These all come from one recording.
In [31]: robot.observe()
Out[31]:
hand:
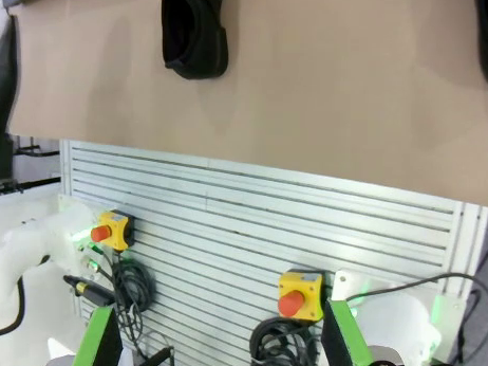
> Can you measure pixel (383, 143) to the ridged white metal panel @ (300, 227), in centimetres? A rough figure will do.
Just about 27 centimeters.
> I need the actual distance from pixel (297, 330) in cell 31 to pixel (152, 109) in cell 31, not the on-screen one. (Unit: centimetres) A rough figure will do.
roughly 50 centimeters
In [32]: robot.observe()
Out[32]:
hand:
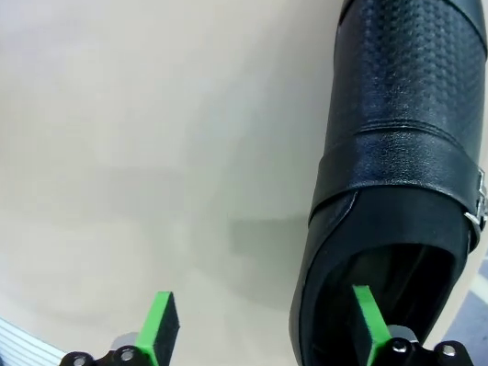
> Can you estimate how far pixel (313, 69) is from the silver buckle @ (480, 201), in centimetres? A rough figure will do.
About 11 centimeters, straight-line.
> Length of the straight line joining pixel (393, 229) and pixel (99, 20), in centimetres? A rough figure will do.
My estimate is 21 centimeters.
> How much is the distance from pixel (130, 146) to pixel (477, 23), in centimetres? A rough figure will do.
Somewhere around 22 centimeters.
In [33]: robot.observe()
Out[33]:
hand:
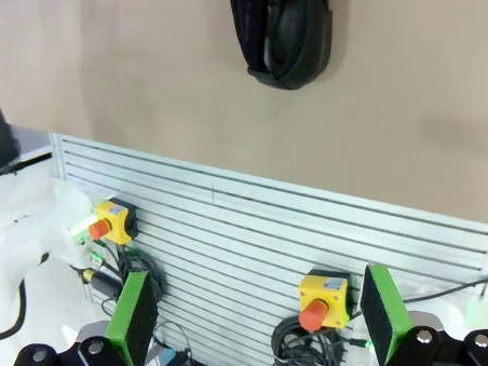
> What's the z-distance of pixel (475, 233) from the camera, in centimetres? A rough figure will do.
49 centimeters, roughly.
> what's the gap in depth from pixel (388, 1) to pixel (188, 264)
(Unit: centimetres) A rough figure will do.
Estimated 50 centimeters.
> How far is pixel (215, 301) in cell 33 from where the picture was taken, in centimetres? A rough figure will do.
Looks like 83 centimeters.
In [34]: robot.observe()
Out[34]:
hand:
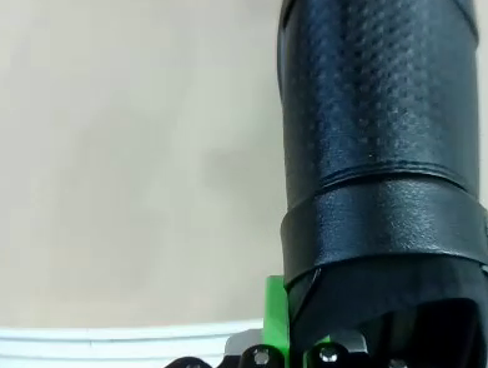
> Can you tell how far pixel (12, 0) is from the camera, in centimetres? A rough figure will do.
It's about 28 centimeters away.
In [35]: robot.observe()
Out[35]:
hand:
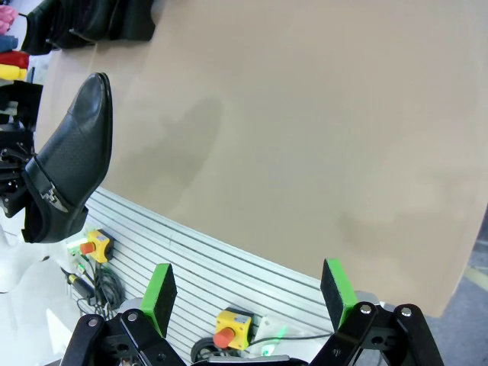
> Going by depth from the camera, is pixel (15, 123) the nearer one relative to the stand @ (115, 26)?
No.
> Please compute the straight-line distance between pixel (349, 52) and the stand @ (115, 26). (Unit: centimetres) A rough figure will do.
Around 45 centimeters, point to point.
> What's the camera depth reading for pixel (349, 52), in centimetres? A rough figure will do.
Maybe 37 centimeters.
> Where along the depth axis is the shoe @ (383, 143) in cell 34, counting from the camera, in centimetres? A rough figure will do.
Maybe 11 centimeters.
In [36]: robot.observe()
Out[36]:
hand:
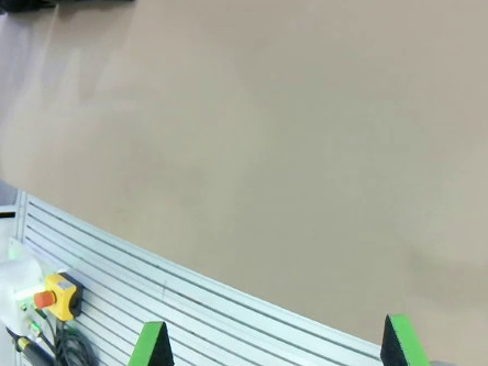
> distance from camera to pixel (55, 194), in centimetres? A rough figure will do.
The camera is 64 centimeters from pixel (55, 194).
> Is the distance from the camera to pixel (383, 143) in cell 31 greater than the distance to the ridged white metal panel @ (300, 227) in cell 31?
No.
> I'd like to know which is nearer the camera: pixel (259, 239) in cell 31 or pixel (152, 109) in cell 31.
Pixel (152, 109) in cell 31, I think.
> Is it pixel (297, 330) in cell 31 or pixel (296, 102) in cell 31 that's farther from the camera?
Pixel (297, 330) in cell 31 is the more distant one.
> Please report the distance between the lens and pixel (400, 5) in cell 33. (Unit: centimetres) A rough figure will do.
The depth is 33 centimeters.
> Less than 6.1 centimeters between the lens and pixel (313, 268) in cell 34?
No.
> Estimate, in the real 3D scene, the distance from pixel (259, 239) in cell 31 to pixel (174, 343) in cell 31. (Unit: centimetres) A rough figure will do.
It comes to 40 centimeters.
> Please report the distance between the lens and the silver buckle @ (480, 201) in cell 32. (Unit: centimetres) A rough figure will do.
Depth: 11 centimeters.
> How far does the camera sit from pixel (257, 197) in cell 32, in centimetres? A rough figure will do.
About 21 centimeters from the camera.
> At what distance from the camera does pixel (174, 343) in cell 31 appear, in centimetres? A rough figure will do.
I'd estimate 92 centimeters.
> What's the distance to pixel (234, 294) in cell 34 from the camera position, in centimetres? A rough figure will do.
36 centimeters or so.
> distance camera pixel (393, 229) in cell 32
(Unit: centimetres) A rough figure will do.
10 centimeters.
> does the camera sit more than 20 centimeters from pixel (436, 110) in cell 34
No.
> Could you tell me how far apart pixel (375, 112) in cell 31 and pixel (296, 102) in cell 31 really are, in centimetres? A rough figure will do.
About 11 centimeters, straight-line.
